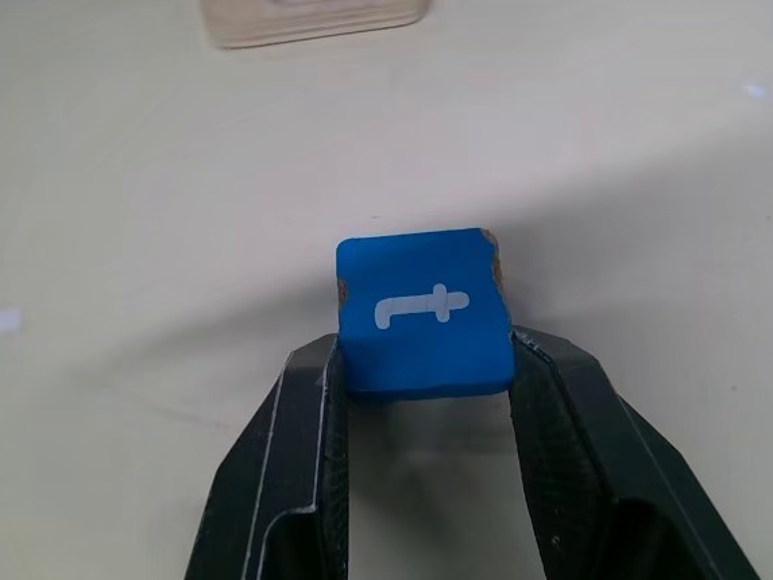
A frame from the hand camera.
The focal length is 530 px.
Input: Tell me the width of the blue block in the real world.
Output: 1.2 in
Input: hey which is further back, the blue block or the long pale wooden tray
Output: the long pale wooden tray
